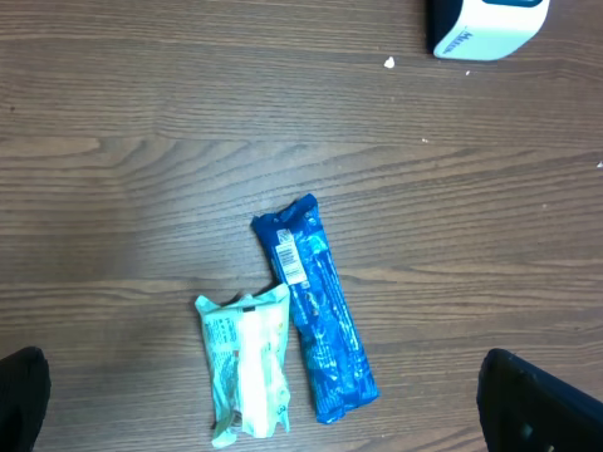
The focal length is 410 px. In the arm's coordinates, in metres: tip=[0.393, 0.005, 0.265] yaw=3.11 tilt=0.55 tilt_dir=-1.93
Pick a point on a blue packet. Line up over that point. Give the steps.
Blue packet: at (288, 230)
Spot straight below the gripper: (195, 284)
Offset right in the picture ≈ 0.077 m
Offset up in the picture ≈ 0.048 m
Picture right, in the arm's axes = (cos(yaw), sin(yaw)) = (cos(3.11), sin(3.11)) = (-1.000, 0.032)
Picture up, in the arm's axes = (-sin(yaw), cos(yaw)) = (-0.032, -1.000)
Move = offset right · picture right + offset up · picture up = 0.077 · (-1.000, 0.032) + 0.048 · (-0.032, -1.000) = (-0.079, -0.046) m
New position = tip + move = (0.393, 0.005) + (-0.079, -0.046) = (0.314, -0.041) m
Length of the move = √((-0.079)² + (-0.046)²) = 0.091 m
Already lined up (within 0.02 m)? 0.091 ≥ 0.02, so no
